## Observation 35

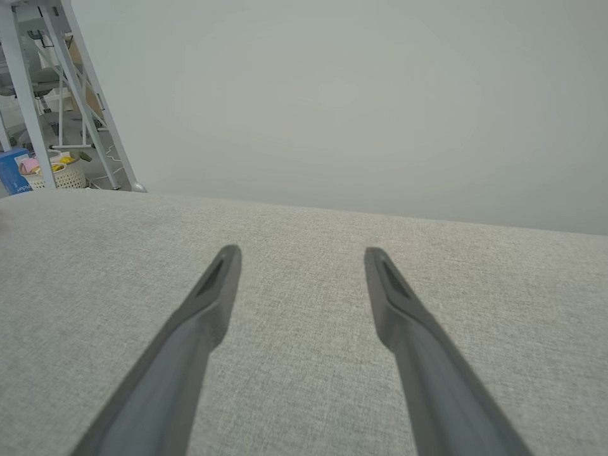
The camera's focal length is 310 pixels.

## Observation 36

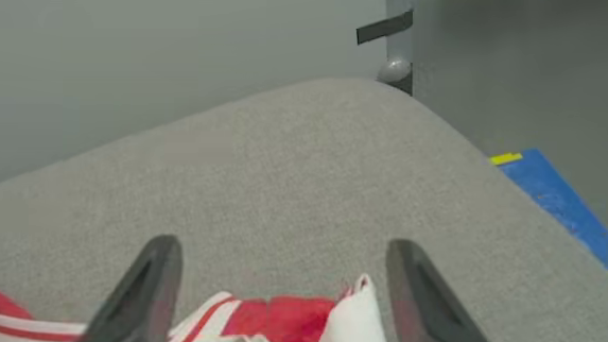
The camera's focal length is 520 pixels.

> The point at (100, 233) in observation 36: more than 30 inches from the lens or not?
Nope.
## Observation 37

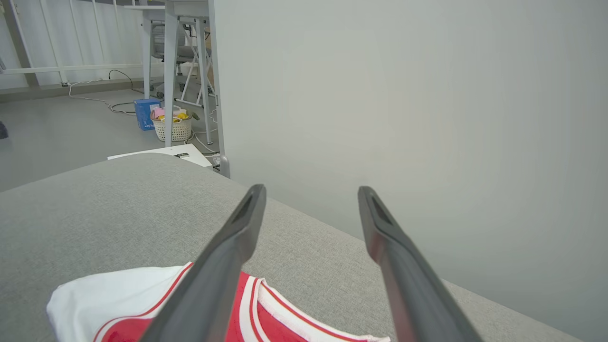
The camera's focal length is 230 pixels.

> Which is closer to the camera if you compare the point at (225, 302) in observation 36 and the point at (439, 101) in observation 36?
The point at (225, 302) in observation 36.
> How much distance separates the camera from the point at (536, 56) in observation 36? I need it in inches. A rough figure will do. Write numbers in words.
Forty-four inches.
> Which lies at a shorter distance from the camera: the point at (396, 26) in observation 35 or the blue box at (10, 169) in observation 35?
The point at (396, 26) in observation 35.
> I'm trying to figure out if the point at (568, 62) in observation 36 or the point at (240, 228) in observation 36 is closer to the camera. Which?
The point at (240, 228) in observation 36.
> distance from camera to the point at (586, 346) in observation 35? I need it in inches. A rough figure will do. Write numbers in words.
Seven inches.
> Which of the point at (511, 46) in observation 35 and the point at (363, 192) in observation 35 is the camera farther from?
The point at (363, 192) in observation 35.
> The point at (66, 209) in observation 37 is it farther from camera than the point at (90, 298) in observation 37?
Yep.
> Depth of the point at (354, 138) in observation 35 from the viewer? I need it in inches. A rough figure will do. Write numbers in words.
Twenty inches.
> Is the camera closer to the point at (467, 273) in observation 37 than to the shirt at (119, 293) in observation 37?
Nope.
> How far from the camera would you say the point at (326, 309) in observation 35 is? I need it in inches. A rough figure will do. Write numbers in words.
Eight inches.
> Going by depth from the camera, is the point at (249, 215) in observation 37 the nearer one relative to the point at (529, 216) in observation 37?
Yep.
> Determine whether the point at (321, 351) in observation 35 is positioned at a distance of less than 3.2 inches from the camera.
Nope.
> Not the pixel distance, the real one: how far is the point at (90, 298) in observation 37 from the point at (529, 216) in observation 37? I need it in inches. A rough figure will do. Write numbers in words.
Twenty-five inches.
